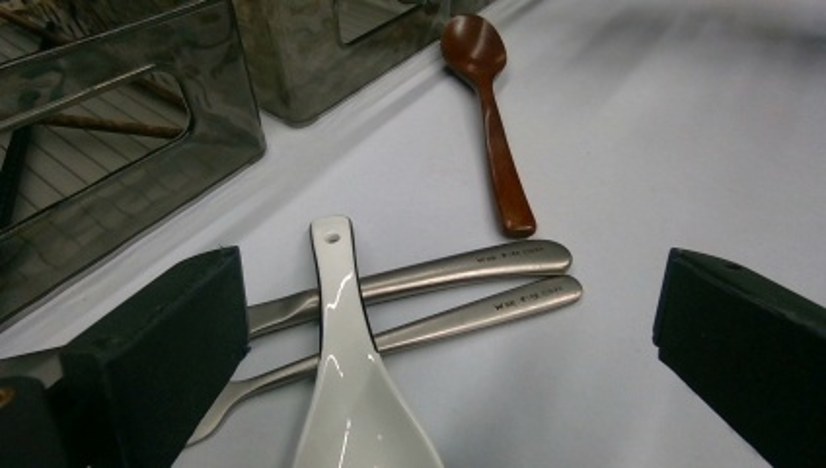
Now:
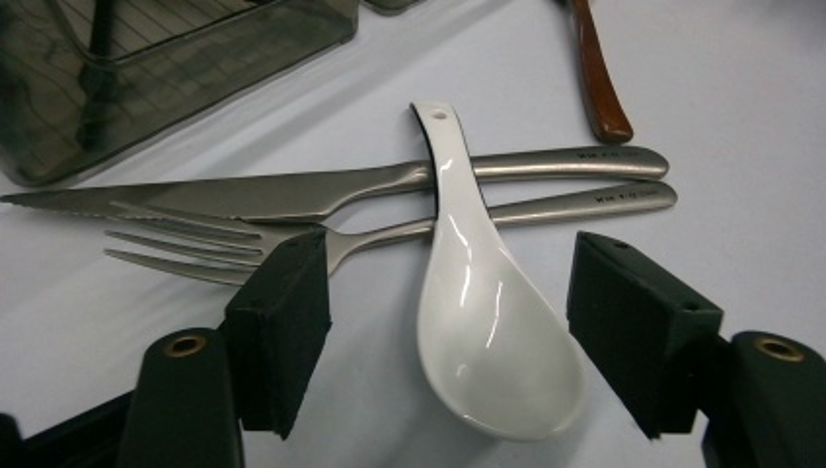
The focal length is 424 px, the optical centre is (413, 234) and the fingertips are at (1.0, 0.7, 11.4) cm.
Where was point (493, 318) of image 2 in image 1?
[376, 463]
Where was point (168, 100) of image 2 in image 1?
[64, 256]
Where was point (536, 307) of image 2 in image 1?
[418, 445]
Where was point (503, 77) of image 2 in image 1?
[410, 178]
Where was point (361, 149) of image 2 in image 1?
[259, 279]
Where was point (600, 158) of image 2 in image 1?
[500, 260]
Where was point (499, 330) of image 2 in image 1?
out of view
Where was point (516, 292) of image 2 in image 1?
[397, 434]
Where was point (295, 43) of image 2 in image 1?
[202, 173]
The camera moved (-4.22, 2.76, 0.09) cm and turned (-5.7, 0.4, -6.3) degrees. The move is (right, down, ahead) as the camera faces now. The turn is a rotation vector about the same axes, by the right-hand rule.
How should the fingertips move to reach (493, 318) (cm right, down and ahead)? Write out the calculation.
In image 1: (376, 463)
Lens distortion: small
Without the rotation = (376, 463) rotated by (5.7, -0.4, 6.3) degrees = (353, 406)
Disparity in x = 353 - 493 = -140 px
Pixels from centre = 353 - 413 = -60 px
Depth = (focal length * move right - pixels from centre * move ahead) / disparity = (424 * (-4.22) - (-60) * 0.09) / (-140) = (-1789.28 - (-5.4)) / (-140) = -1783.88 / (-140) = 12.7 cm
Right of the camera = (x - centre x) * depth / focal length = (493 - 413) * 12.7 / 424 = 2.4 cm
Down from the camera = (y - centre y) * depth / focal length = (318 - 234) * 12.7 / 424 = 2.5 cm
Offset = (right, down, depth) - fingertips = (2.4, 2.5, 12.7) - (1.0, 0.7, 11.4) = (1.4, 1.8, 1.3) cm
Between the fingers? no
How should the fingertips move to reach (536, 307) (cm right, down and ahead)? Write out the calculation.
In image 1: (418, 445)
Lens distortion: small
Without the rotation = (418, 445) rotated by (5.7, -0.4, 6.3) degrees = (395, 394)
Disparity in x = 395 - 536 = -141 px
Pixels from centre = 395 - 413 = -18 px
Depth = (focal length * move right - pixels from centre * move ahead) / disparity = (424 * (-4.22) - (-18) * 0.09) / (-141) = (-1789.28 - (-1.62)) / (-141) = -1787.66 / (-141) = 12.7 cm
Right of the camera = (x - centre x) * depth / focal length = (536 - 413) * 12.7 / 424 = 3.7 cm
Down from the camera = (y - centre y) * depth / focal length = (307 - 234) * 12.7 / 424 = 2.2 cm
Offset = (right, down, depth) - fingertips = (3.7, 2.2, 12.7) - (1.0, 0.7, 11.4) = (2.7, 1.5, 1.3) cm
Between the fingers? maybe
